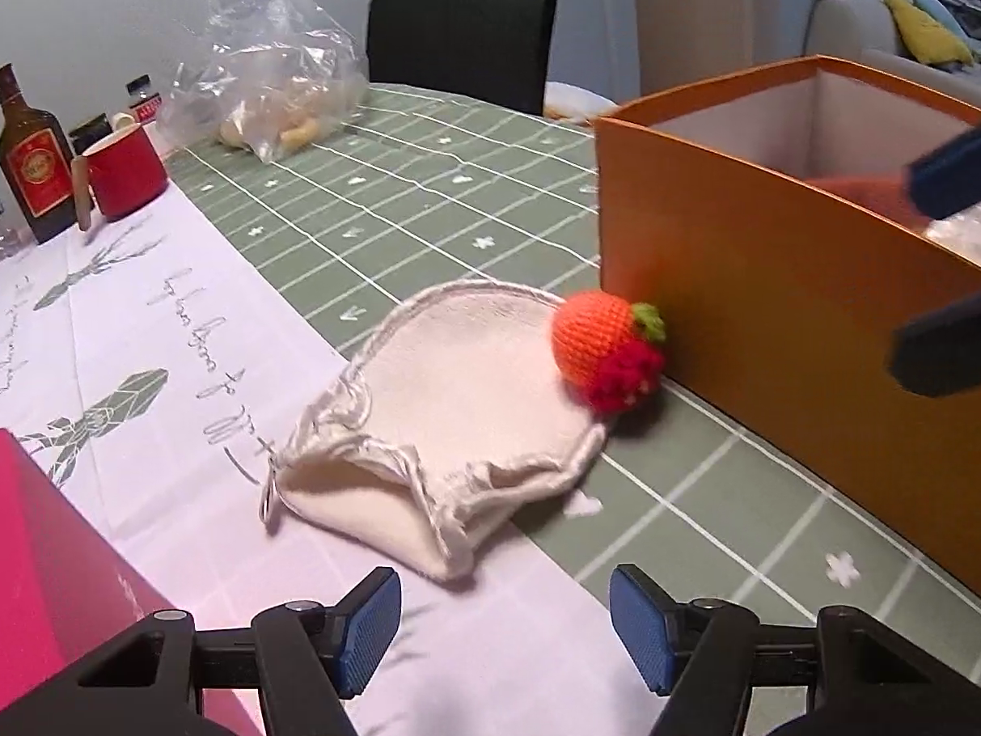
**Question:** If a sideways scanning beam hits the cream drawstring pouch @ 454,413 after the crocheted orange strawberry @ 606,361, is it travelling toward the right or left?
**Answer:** left

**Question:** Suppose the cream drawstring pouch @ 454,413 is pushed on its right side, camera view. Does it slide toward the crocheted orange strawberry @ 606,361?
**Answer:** no

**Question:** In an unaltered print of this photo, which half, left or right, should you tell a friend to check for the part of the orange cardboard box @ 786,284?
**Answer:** right

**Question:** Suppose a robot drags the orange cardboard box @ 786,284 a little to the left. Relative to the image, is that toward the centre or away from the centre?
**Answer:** toward the centre

